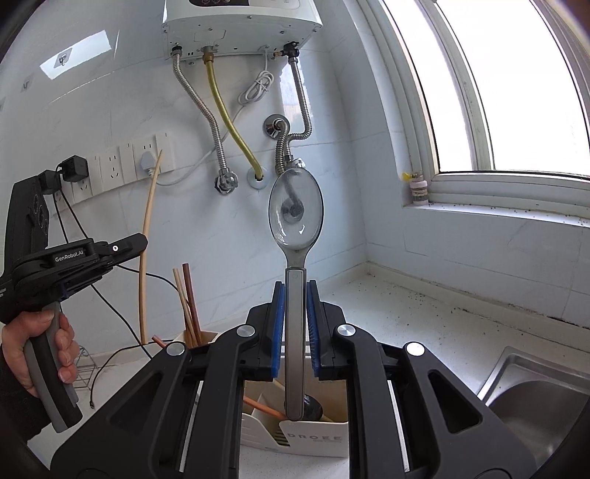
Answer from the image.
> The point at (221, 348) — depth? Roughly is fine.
0.07 meters.
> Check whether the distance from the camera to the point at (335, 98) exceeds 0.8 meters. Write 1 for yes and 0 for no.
0
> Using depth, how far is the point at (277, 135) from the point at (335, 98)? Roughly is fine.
0.23 meters.
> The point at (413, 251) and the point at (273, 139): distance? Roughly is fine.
0.43 meters.
